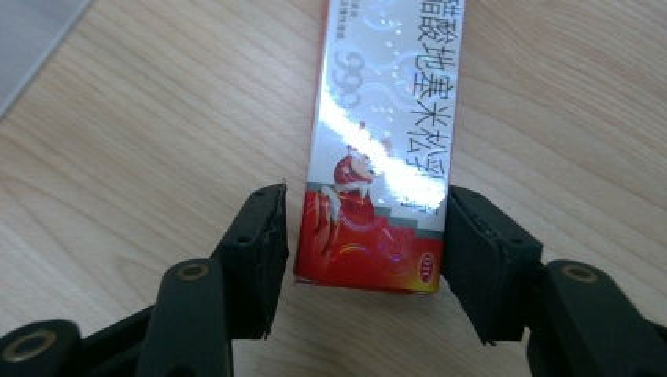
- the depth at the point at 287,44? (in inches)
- The camera is 4.8 in from the point at 287,44.
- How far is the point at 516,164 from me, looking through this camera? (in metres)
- Close to 0.120 m.
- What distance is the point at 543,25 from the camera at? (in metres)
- That's 0.124 m.
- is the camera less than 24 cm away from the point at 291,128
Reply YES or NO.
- YES
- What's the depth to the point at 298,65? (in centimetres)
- Its depth is about 12.2 cm.
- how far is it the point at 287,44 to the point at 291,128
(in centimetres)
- About 3.0 cm, straight-line.
